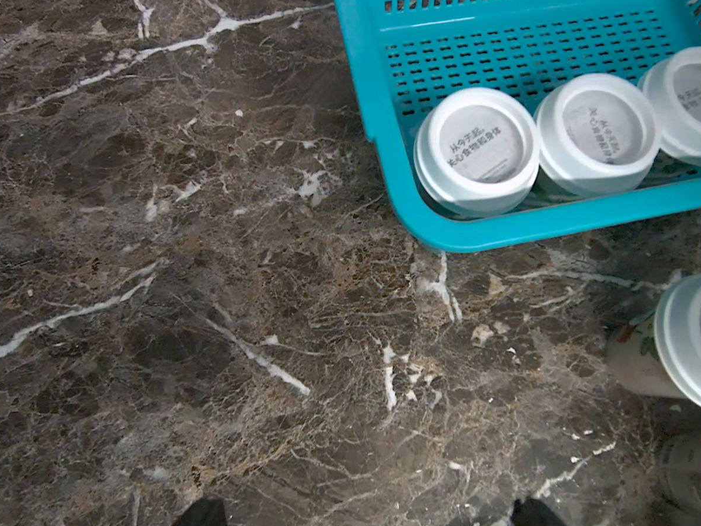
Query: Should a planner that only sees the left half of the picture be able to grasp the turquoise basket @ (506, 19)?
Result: no
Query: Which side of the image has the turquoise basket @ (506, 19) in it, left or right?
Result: right
